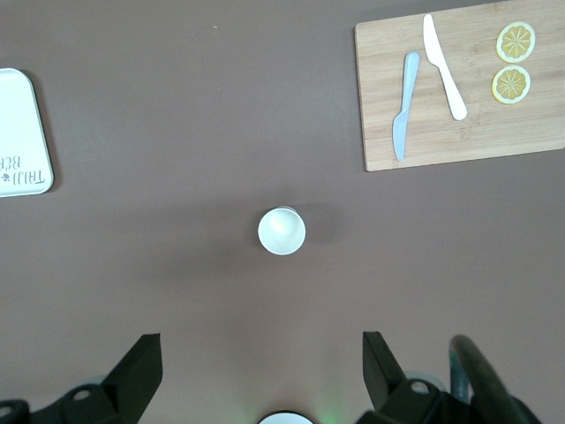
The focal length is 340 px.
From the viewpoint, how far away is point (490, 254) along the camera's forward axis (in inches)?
24.45

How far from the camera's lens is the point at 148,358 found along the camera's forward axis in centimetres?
13.5

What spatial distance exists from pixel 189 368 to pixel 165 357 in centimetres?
5.4

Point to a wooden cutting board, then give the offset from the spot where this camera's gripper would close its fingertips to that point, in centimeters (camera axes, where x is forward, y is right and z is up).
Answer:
(463, 87), offset (39.4, 30.5, 26.8)

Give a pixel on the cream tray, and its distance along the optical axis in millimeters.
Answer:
[22, 133], 616 millimeters

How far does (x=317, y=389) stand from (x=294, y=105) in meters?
0.56

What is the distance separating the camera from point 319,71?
575mm

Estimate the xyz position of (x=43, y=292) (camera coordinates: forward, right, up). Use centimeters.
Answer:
(68.4, -48.6, -16.1)

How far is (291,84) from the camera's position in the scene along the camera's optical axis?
0.58 metres

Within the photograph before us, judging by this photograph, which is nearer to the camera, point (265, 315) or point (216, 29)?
point (216, 29)

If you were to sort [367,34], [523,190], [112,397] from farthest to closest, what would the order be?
[523,190] > [367,34] > [112,397]

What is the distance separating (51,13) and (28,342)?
638mm

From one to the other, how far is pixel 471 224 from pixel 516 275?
0.13 m

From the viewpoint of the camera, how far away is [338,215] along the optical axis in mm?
622

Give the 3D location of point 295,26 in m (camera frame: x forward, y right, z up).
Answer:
(0.563, 0.018, 0.309)

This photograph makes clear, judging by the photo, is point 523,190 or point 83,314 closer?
point 523,190

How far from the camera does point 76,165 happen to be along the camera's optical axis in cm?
62.8

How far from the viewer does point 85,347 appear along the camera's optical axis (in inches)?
27.69

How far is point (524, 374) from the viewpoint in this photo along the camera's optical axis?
2.179 ft
